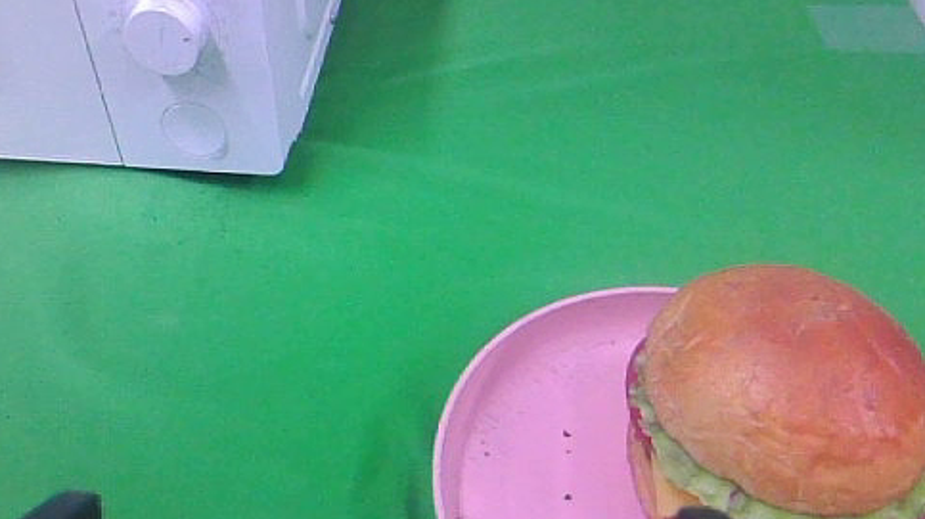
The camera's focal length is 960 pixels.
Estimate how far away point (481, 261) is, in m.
0.516
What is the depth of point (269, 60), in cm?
47.7
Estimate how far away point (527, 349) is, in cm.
46.9
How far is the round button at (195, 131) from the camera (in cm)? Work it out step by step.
Actual span: about 3.3 cm
Edge pixels: (163, 131), (225, 131)
Apparent span = 225 - 163 = 62 px
Distance from the camera = focal length * actual span / apparent span = 960 * 3.3 / 62 = 51.1 cm
